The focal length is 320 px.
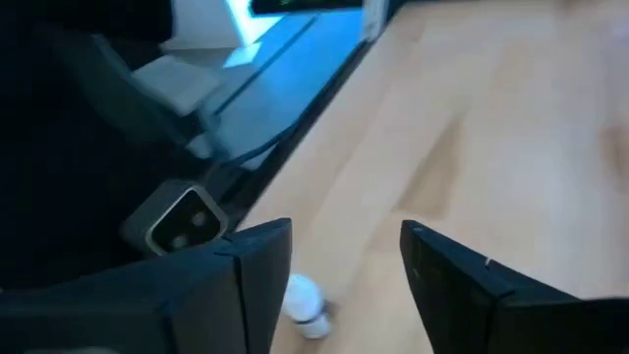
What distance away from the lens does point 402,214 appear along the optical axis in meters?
0.214

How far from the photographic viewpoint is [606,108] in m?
0.238

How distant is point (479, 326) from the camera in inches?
2.49

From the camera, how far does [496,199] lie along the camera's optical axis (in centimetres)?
20.6

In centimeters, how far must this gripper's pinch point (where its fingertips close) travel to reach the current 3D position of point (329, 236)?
10.9

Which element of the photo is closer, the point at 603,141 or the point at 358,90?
the point at 603,141

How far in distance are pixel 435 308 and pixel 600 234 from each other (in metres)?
0.156

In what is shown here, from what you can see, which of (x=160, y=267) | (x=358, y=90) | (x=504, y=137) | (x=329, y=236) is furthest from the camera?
(x=358, y=90)

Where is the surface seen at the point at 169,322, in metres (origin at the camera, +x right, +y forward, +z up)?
(-0.017, 0.036, -0.016)

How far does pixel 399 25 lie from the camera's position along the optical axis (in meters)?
0.437

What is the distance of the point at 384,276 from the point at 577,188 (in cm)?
13.4

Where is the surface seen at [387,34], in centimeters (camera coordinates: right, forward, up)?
(8.9, 42.3, 19.0)

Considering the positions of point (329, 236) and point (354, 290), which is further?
point (329, 236)

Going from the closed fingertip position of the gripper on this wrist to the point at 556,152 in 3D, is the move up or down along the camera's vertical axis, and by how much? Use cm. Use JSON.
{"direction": "up", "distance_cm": 3.5}

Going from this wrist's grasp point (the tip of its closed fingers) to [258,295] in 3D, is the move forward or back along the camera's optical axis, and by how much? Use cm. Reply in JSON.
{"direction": "back", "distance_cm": 4.0}

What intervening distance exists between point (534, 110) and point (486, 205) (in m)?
0.111

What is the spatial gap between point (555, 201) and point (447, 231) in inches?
2.72

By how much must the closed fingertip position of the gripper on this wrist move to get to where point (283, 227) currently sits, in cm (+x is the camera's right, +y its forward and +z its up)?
(-2.2, -1.0, 0.3)

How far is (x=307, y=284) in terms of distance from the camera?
0.512 feet

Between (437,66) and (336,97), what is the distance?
0.113 meters

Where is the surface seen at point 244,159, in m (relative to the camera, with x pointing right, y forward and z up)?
(-0.070, 0.291, 0.016)

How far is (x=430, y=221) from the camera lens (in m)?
0.206

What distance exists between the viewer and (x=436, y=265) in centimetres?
7.9

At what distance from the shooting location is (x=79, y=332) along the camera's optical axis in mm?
36

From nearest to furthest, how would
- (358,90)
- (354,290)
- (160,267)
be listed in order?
(160,267) → (354,290) → (358,90)

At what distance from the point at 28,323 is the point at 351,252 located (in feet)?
0.586

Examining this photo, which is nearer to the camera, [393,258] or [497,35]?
[393,258]
